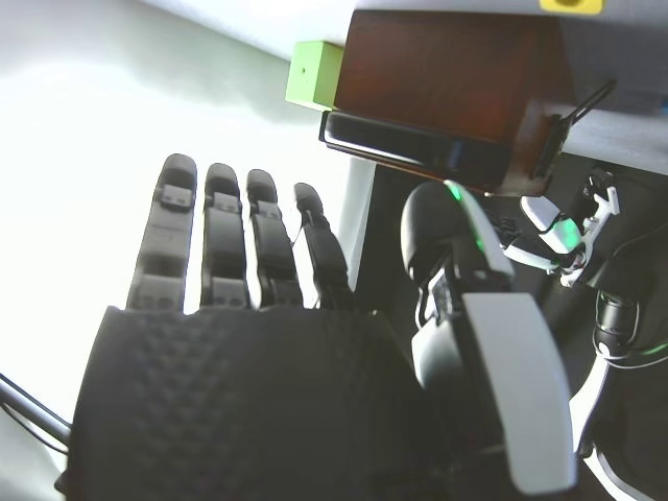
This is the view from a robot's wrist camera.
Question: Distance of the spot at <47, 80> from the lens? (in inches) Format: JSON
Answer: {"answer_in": 15.2}

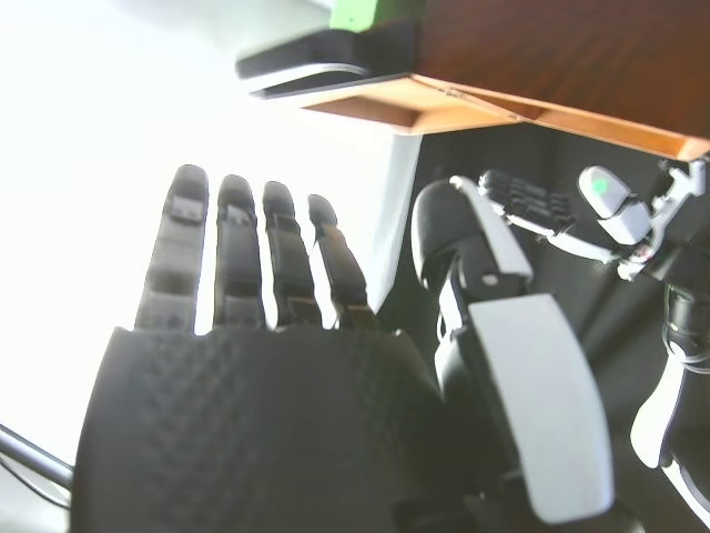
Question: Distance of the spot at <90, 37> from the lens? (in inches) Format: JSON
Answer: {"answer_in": 13.2}

